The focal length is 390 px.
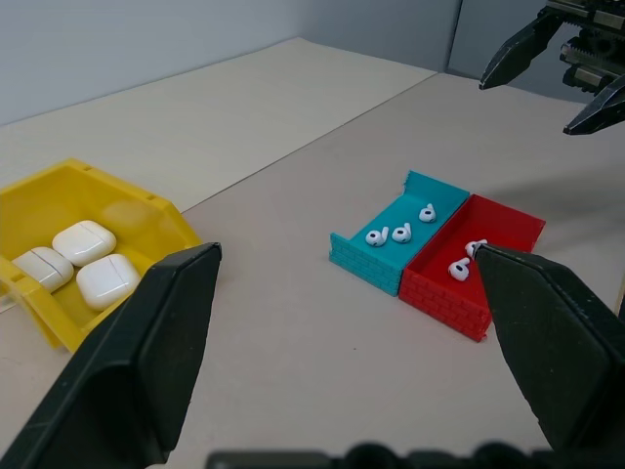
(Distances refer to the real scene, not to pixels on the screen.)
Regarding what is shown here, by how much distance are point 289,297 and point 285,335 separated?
3.7cm

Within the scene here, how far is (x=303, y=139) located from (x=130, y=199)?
0.932 feet

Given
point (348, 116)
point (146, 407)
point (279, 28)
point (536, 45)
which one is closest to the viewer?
point (146, 407)

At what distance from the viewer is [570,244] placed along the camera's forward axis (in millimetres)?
355

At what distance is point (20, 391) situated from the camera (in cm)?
24.9

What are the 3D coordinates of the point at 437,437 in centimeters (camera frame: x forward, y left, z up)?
(22.9, -7.6, -12.0)

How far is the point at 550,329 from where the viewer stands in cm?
7.3

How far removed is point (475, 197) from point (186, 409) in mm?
357

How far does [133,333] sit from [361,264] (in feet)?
0.885

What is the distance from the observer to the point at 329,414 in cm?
24.1

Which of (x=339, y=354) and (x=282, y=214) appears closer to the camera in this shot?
(x=339, y=354)

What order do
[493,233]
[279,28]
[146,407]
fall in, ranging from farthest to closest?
[279,28], [493,233], [146,407]

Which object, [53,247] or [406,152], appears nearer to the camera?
[53,247]

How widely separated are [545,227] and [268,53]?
705 mm

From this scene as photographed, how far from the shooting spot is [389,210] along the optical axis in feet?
1.304

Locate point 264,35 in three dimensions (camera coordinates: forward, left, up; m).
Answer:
(0.859, 0.106, 0.456)

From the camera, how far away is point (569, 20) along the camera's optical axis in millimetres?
250

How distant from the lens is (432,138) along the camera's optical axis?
0.533m

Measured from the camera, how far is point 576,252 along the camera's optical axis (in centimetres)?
34.7

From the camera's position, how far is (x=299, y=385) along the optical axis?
257 millimetres

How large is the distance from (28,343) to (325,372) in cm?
21.7

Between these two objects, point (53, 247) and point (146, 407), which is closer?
point (146, 407)

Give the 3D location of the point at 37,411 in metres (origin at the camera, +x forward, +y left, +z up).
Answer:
(0.056, 0.040, -0.026)
